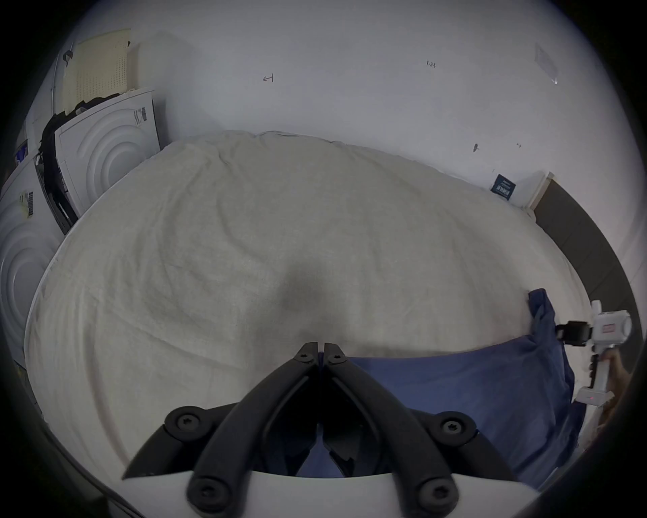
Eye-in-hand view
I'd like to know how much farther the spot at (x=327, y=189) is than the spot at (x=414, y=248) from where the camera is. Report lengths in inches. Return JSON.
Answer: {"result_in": 3.3}
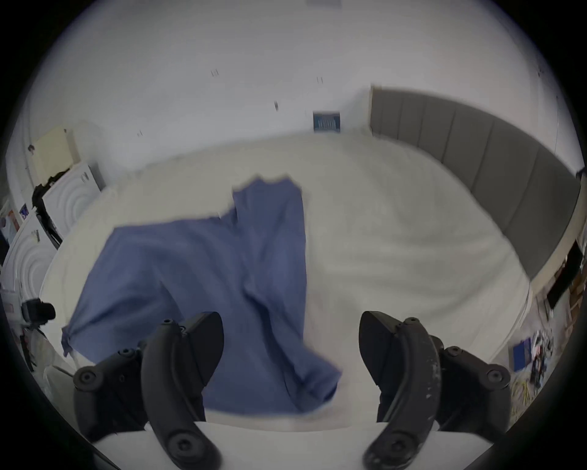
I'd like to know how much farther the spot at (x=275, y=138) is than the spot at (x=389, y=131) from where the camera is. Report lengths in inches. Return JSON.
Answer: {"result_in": 6.7}
